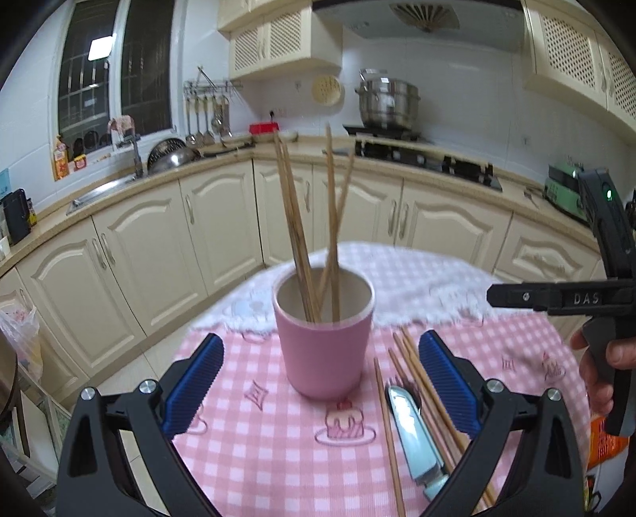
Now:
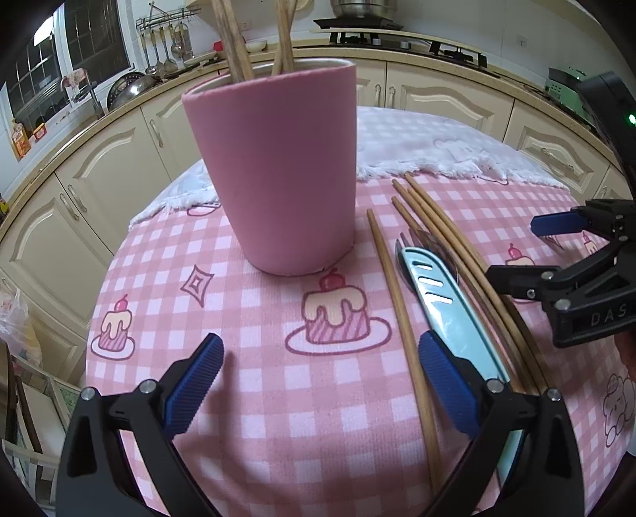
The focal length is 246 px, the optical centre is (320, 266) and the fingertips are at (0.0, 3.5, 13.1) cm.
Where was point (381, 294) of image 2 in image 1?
[372, 414]
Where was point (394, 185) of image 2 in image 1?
[393, 335]
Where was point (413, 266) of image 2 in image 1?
[394, 398]
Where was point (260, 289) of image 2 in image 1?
[300, 404]
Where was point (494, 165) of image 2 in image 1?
[472, 310]
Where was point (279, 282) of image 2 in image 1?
[312, 402]
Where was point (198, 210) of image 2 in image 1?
[252, 337]
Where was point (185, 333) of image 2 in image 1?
[248, 425]
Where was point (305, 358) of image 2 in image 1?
[325, 446]
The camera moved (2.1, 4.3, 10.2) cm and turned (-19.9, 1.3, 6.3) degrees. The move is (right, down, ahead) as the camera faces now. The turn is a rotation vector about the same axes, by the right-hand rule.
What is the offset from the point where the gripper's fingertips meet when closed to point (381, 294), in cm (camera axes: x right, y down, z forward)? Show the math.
In image 1: (372, 414)
Lens distortion: too large to triangulate
Depth ~ 13.6 cm
Right of the camera = (x - centre x) * depth / focal length = (381 - 320) * 13.6 / 246 = 3.4 cm
Down from the camera = (y - centre y) * depth / focal length = (294 - 266) * 13.6 / 246 = 1.5 cm
Offset = (right, down, depth) - fingertips = (3.4, 1.5, 13.6) - (0.0, 3.5, 13.1) = (3.4, -2.0, 0.5) cm
Between the fingers? maybe
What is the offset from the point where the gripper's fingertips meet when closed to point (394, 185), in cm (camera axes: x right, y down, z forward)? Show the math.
In image 1: (393, 335)
Lens distortion: too large to triangulate
Depth ~ 19.3 cm
Right of the camera ~ 6.3 cm
Down from the camera ~ -6.8 cm
Offset = (right, down, depth) - fingertips = (6.3, -6.8, 19.3) - (0.0, 3.5, 13.1) = (6.3, -10.3, 6.2) cm
Between the fingers? no
